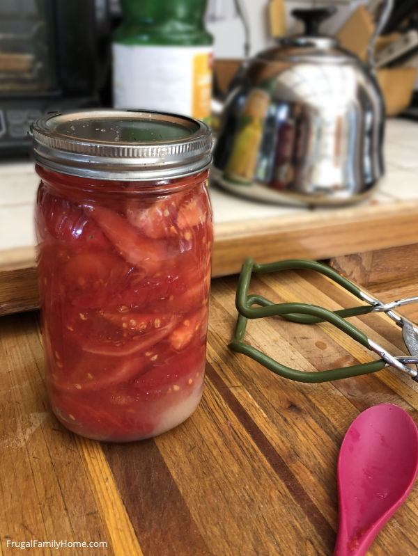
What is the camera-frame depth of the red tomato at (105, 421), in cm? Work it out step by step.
Opposite edges: (52, 408), (153, 435)
Physical size across the line of sight ≈ 8.1 cm
Size in pixels = √((153 - 52)² + (435 - 408)²) = 105 px
Focal length ≈ 500 px
Depth = focal length × physical size / size in pixels = 500 × 8.1 / 105 = 38.6 cm
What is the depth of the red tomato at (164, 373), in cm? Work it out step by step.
Opposite edges: (131, 389), (205, 350)
Physical size across the line of sight ≈ 6.5 cm
Size in pixels = √((205 - 131)² + (389 - 350)²) = 84 px
Depth = focal length × physical size / size in pixels = 500 × 6.5 / 84 = 38.7 cm
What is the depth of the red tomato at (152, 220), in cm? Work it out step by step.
Opposite edges: (126, 211), (176, 211)
Physical size across the line of sight ≈ 3.4 cm
Size in pixels = 176 - 126 = 50 px
Depth = focal length × physical size / size in pixels = 500 × 3.4 / 50 = 34.0 cm
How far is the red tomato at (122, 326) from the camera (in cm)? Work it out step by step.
Opposite edges: (67, 327), (171, 332)
Physical size across the line of sight ≈ 7.5 cm
Size in pixels = √((171 - 67)² + (332 - 327)²) = 104 px
Depth = focal length × physical size / size in pixels = 500 × 7.5 / 104 = 36.1 cm
